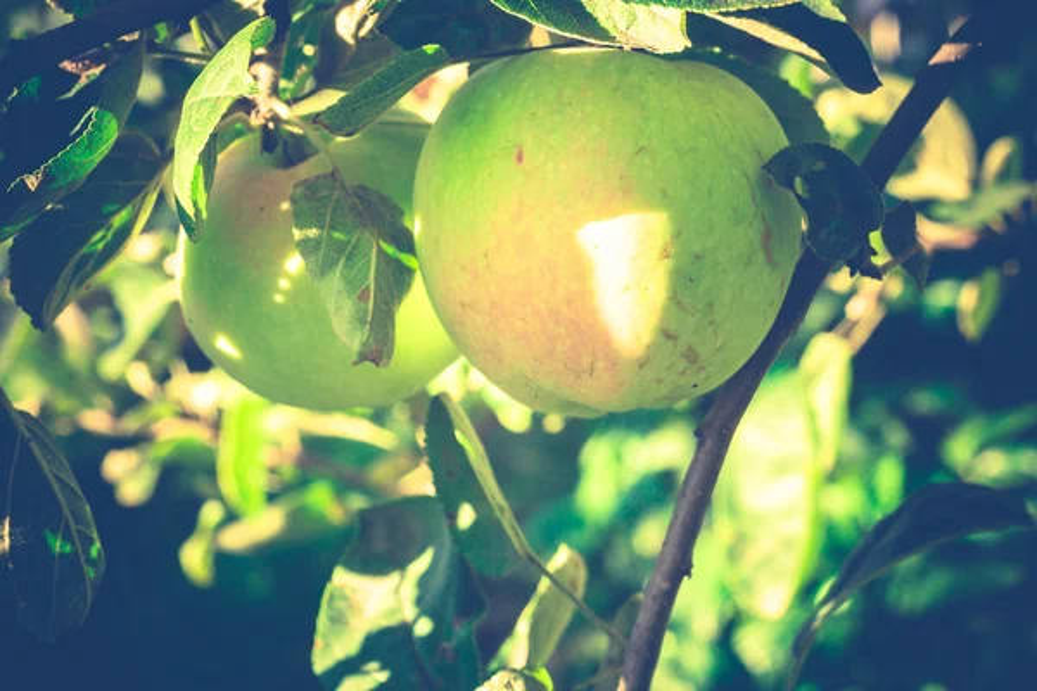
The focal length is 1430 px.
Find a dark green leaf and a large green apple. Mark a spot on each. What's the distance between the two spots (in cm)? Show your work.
Dark green leaf: pixel (208, 118), depth ≈ 27.9 cm
Large green apple: pixel (605, 228), depth ≈ 29.1 cm
Difference in the image plane ≈ 8.1 cm
Depth difference = 29.1 − 27.9 = 1.2 cm
Distance = √(difference in the image plane² + depth difference²) = √(8.1² + 1.2²) = 8.2 cm
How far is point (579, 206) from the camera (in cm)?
29.2
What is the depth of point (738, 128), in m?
0.302
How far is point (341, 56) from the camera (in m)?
0.368
